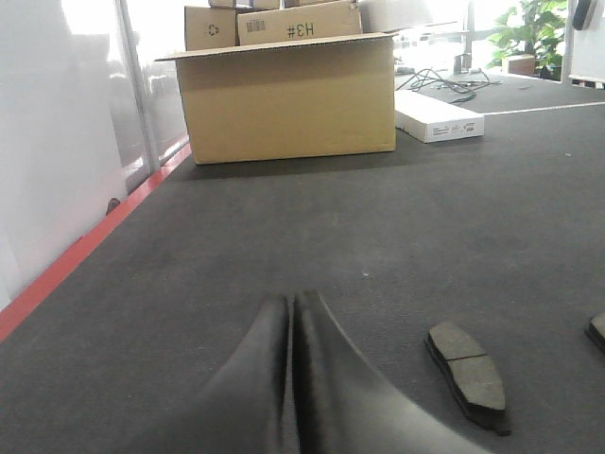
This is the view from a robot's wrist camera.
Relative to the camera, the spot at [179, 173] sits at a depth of 1046 millimeters.
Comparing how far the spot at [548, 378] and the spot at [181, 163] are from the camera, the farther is the spot at [181, 163].
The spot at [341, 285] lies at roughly 508 millimeters from the camera.
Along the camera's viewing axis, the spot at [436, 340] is 384 millimeters out.
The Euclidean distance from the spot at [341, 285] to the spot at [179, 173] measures 639 millimeters.
